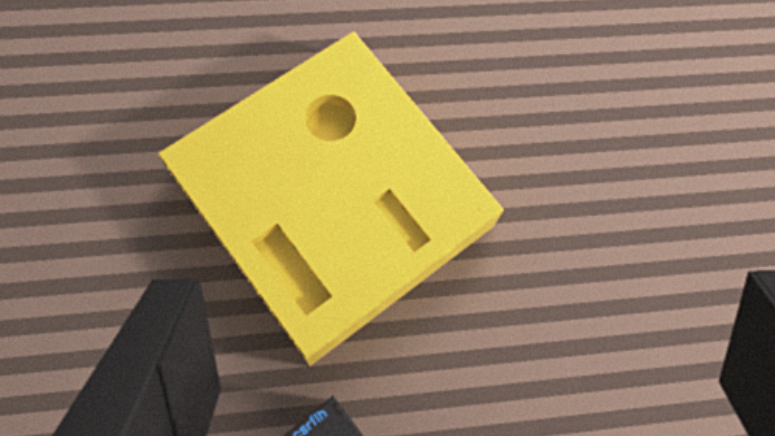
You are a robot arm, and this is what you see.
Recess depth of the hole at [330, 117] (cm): 0.7 centimetres
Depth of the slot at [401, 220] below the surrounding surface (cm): 0.4 centimetres
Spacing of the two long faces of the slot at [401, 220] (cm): 0.7 centimetres
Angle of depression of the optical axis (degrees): 73°
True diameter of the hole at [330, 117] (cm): 1.6 centimetres
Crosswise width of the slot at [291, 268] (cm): 0.9 centimetres
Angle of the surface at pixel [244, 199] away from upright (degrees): 90°
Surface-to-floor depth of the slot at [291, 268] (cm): 0.5 centimetres
